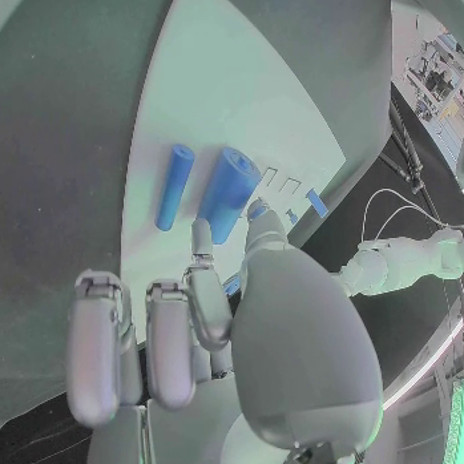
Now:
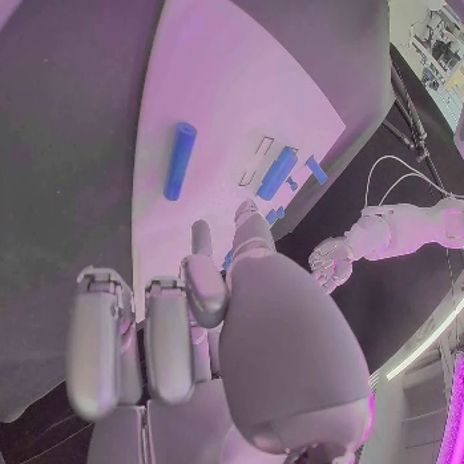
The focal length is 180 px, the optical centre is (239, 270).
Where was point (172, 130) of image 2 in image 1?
[167, 152]
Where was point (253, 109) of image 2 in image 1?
[257, 136]
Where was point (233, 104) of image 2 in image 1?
[237, 128]
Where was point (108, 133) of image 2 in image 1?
[97, 147]
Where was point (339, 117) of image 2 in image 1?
[340, 149]
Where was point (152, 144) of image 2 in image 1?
[145, 165]
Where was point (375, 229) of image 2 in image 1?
[372, 264]
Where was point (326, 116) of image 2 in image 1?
[328, 148]
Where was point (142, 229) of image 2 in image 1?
[132, 258]
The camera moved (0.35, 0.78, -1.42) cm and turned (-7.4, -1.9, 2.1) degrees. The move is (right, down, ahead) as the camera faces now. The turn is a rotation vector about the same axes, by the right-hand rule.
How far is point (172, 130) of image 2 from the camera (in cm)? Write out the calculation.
Match in image 1: (167, 152)
Lens distortion: too large to triangulate
Depth by eye ≈ 10.3 cm
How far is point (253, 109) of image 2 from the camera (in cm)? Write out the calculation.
Match in image 1: (257, 136)
Lens distortion: too large to triangulate
Depth by eye ≈ 13.2 cm
